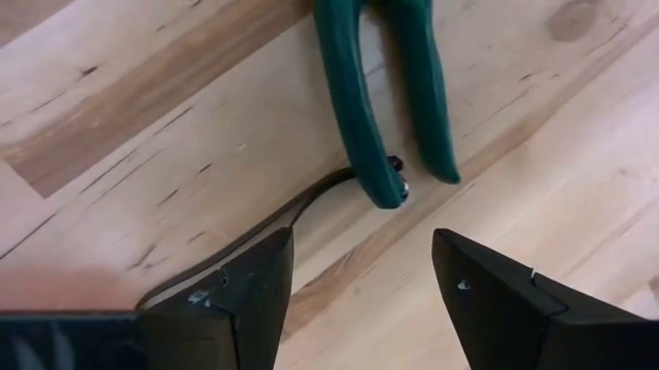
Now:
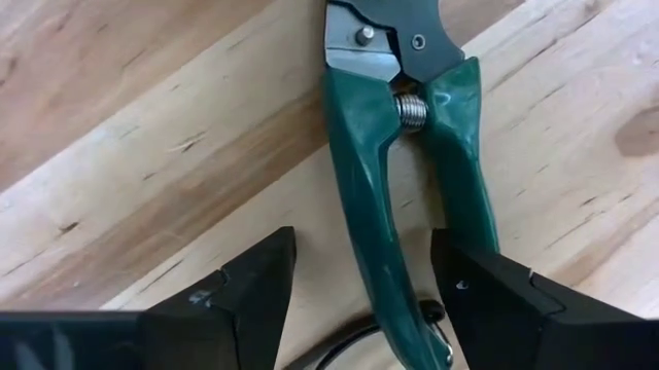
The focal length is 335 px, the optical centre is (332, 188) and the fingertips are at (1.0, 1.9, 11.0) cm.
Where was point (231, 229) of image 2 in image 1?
[234, 80]
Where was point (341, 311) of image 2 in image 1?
[325, 160]
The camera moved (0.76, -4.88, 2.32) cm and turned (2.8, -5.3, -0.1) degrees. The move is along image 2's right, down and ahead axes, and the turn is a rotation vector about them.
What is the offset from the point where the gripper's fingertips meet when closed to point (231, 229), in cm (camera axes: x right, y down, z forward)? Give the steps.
Same point in image 1: (234, 80)
Lens distortion: small
Corrected for the turn = (234, 80) rotated by (-2.8, 5.3, 0.1) degrees = (268, 100)
Shift in y = 100 − 229 = -129 px
Pixels from centre = 100 − 188 = -88 px
Depth = (focal length × move down − pixels from centre × move ahead) ÷ shift = (335 × (-4.88) − (-88) × 2.32) ÷ (-129) = (-1634.8 − (-204.16)) ÷ (-129) = -1430.64 ÷ (-129) = 11.1 cm
Right of the camera = (x − centre x) × depth ÷ focal length = (231 − 332) × 11.1 ÷ 335 = -3.3 cm
Down from the camera = (y − centre y) × depth ÷ focal length = (229 − 188) × 11.1 ÷ 335 = 1.4 cm
Offset = (right, down, depth) − fingertips = (-3.3, 1.4, 11.1) − (1.0, 1.9, 11.0) = (-4.3, -0.5, 0.1) cm
Between the fingers? maybe
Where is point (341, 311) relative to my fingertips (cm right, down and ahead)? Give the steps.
Same point in image 1: (325, 160)
Lens distortion: small
Corrected for the turn = (325, 160) rotated by (-2.8, 5.3, 0.1) degrees = (356, 176)
Shift in y = 176 − 311 = -135 px
Pixels from centre = 176 − 188 = -12 px
Depth = (focal length × move down − pixels from centre × move ahead) ÷ shift = (335 × (-4.88) − (-12) × 2.32) ÷ (-135) = (-1634.8 − (-27.84)) ÷ (-135) = -1606.96 ÷ (-135) = 11.9 cm
Right of the camera = (x − centre x) × depth ÷ focal length = (341 − 332) × 11.9 ÷ 335 = 0.3 cm
Down from the camera = (y − centre y) × depth ÷ focal length = (311 − 188) × 11.9 ÷ 335 = 4.4 cm
Offset = (right, down, depth) − fingertips = (0.3, 4.4, 11.9) − (1.0, 1.9, 11.0) = (-0.7, 2.5, 0.9) cm
Between the fingers? no
